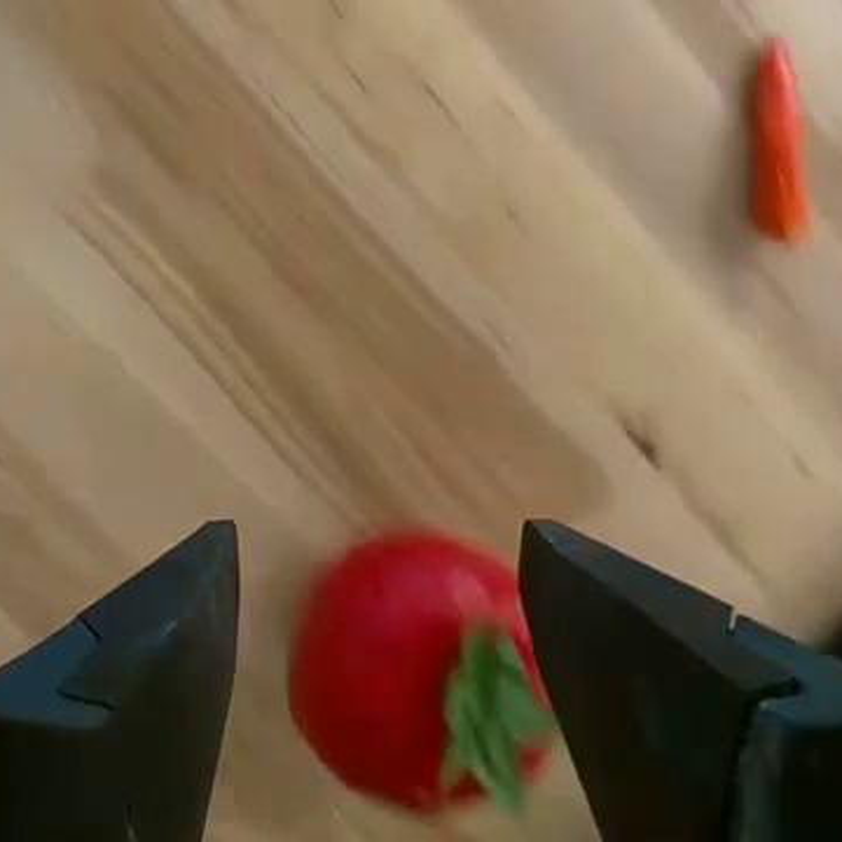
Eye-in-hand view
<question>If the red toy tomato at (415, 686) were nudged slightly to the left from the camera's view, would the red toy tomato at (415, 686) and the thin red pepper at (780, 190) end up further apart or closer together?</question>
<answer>further apart</answer>
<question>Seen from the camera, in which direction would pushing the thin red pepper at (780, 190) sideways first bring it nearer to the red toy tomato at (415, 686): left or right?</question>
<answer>left</answer>
